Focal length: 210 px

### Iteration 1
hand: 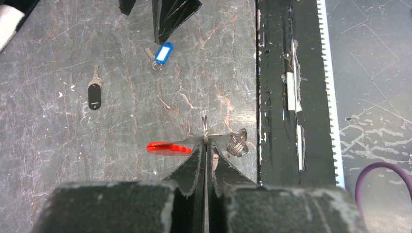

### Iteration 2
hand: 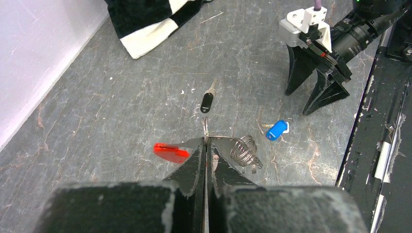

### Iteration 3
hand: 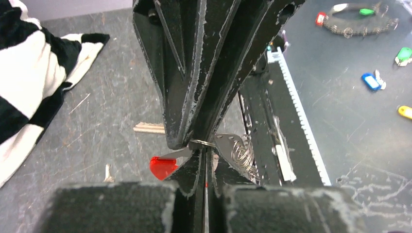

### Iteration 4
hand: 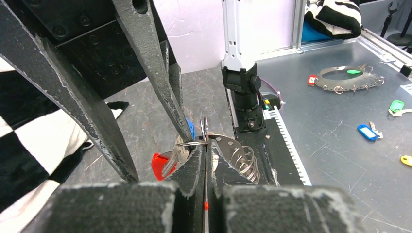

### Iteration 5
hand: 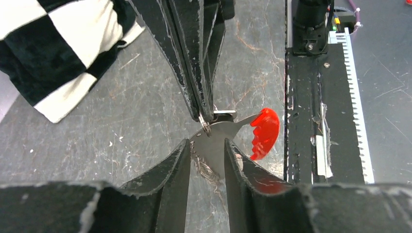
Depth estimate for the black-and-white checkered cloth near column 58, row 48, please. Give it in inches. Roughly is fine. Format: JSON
{"answer_in": 19}
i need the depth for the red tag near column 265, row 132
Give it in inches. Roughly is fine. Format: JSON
{"answer_in": 7}
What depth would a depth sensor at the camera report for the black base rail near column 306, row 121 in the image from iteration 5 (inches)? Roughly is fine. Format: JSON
{"answer_in": 15}
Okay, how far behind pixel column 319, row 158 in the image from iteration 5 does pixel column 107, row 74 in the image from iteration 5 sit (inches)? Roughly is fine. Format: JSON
{"answer_in": 8}
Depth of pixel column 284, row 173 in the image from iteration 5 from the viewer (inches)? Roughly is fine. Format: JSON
{"answer_in": 14}
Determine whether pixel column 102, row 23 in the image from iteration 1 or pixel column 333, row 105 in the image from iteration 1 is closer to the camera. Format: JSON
{"answer": "pixel column 333, row 105 in the image from iteration 1"}
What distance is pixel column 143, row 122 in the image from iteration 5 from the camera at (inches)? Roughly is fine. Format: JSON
{"answer_in": 18}
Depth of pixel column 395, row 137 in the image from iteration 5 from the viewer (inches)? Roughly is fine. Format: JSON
{"answer_in": 13}
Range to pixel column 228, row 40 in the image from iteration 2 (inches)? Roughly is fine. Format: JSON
{"answer_in": 20}
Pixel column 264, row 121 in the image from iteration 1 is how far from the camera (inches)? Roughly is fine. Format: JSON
{"answer_in": 14}
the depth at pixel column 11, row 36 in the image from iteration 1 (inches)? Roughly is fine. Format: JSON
{"answer_in": 16}
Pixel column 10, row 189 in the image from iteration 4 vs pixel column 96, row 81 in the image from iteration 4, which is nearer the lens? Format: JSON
{"answer": "pixel column 96, row 81 in the image from iteration 4"}
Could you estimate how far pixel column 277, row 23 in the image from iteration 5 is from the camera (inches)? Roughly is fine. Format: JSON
{"answer_in": 20}
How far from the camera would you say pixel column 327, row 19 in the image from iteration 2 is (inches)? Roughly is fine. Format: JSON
{"answer_in": 19}
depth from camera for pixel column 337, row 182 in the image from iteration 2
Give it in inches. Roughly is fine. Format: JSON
{"answer_in": 14}
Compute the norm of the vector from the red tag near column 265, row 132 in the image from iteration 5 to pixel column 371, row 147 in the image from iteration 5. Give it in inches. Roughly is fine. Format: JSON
{"answer_in": 11}
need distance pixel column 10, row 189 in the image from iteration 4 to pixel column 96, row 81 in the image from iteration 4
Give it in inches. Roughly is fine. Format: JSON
{"answer_in": 21}
